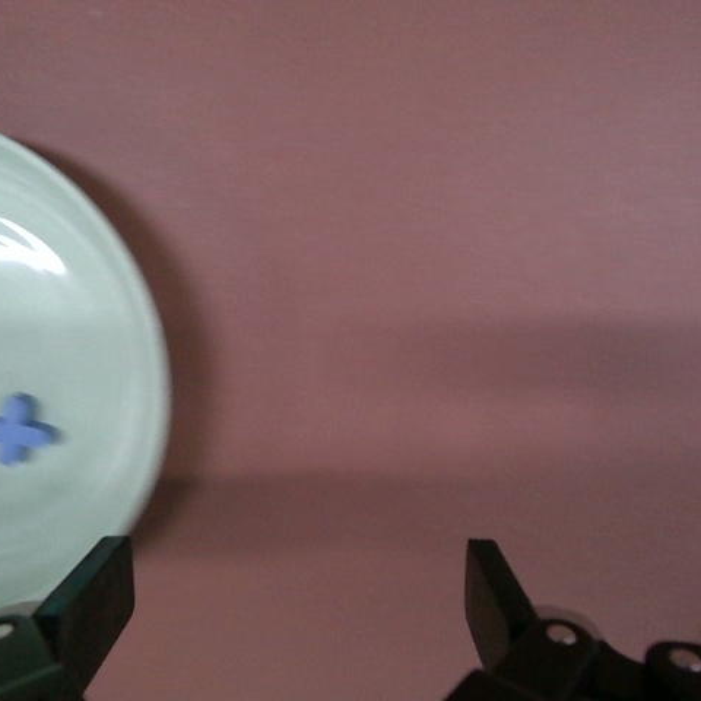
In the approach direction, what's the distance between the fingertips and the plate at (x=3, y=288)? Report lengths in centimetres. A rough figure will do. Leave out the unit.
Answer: 7
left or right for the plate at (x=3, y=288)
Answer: left
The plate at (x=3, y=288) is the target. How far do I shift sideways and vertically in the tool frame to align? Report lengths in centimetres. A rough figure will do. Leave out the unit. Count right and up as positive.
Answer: (-12, 8)
